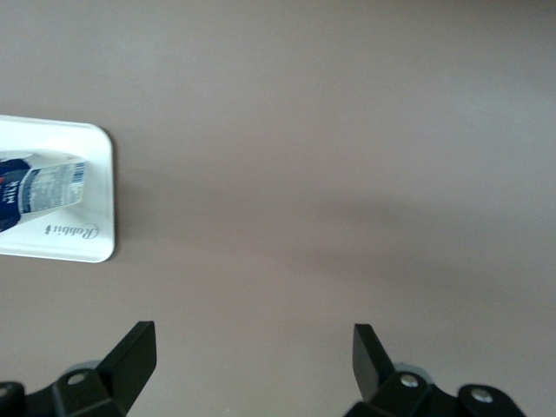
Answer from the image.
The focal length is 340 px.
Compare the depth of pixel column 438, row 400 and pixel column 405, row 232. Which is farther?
pixel column 405, row 232

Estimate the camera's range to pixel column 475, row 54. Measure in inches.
18.5 inches

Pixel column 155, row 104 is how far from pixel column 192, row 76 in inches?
2.7 inches

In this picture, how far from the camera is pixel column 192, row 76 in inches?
19.0 inches

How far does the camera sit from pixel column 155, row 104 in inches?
19.4 inches

